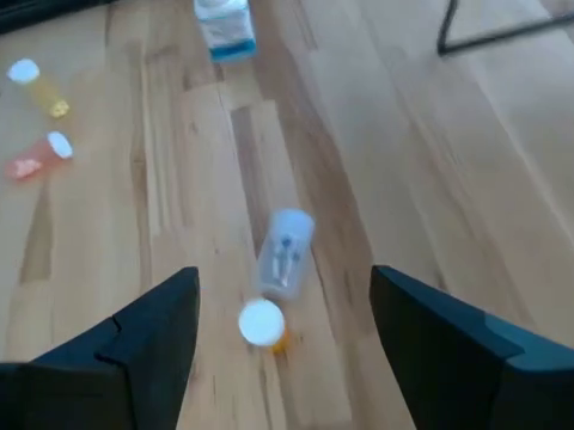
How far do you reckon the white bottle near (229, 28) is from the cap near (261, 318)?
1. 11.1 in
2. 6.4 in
1
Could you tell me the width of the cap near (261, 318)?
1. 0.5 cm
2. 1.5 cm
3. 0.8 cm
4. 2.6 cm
4
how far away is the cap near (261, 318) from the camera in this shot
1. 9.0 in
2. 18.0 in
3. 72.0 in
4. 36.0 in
1
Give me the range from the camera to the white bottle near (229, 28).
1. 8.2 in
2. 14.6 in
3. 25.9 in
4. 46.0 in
2
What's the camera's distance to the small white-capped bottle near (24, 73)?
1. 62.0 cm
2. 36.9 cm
2
